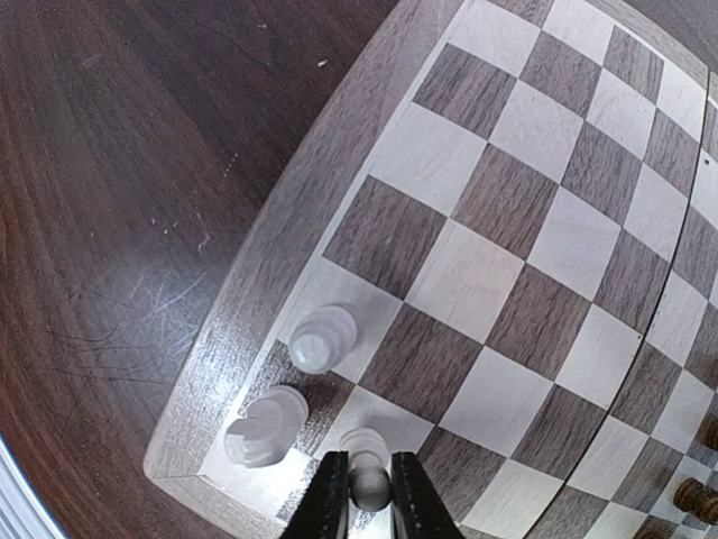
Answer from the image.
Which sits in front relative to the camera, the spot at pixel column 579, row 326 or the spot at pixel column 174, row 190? the spot at pixel column 579, row 326
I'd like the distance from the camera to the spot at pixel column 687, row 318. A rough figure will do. 11 cm
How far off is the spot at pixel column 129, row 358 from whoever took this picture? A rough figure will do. 15 cm
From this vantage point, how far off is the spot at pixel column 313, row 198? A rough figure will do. 12 cm
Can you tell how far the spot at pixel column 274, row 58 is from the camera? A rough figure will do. 15 cm
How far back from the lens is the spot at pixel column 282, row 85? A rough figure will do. 15 cm
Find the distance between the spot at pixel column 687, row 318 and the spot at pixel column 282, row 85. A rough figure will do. 20 cm
